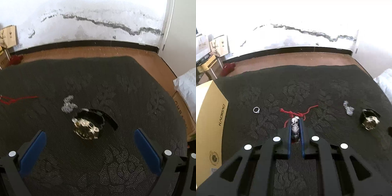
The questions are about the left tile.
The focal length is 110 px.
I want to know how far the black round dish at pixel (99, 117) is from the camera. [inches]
Approximately 8.4 inches.
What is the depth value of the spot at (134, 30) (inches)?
Approximately 50.1 inches.
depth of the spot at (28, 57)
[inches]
Approximately 51.4 inches.
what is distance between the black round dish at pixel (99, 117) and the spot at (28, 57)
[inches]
Approximately 65.0 inches.
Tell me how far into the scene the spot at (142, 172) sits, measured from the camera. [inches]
Approximately 6.4 inches.
